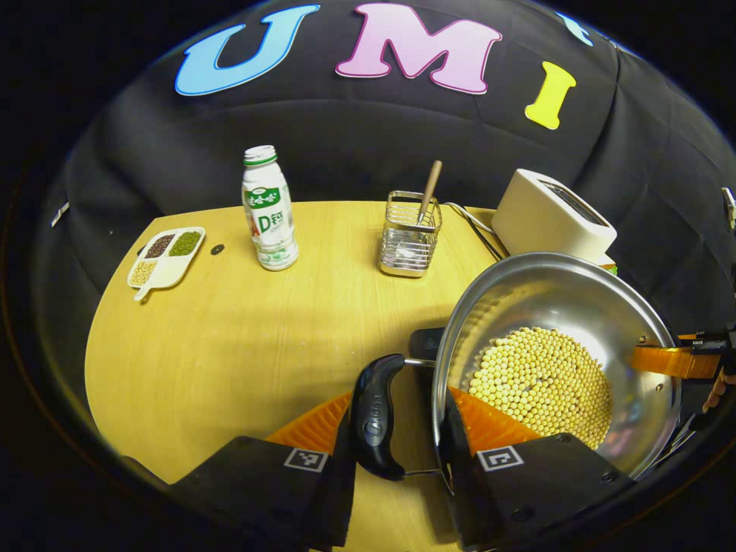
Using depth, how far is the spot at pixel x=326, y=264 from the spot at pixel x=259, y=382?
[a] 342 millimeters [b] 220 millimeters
b
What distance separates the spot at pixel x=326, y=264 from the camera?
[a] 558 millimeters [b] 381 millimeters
b
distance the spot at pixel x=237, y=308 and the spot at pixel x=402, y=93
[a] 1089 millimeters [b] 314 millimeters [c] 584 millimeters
c
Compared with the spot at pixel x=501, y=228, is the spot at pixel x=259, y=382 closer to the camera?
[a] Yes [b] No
a
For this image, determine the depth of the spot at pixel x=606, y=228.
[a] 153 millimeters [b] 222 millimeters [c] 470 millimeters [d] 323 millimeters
b
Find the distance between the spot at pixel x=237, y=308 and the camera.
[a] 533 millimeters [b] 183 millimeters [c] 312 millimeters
c
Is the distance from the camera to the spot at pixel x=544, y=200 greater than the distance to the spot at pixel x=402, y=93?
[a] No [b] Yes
a
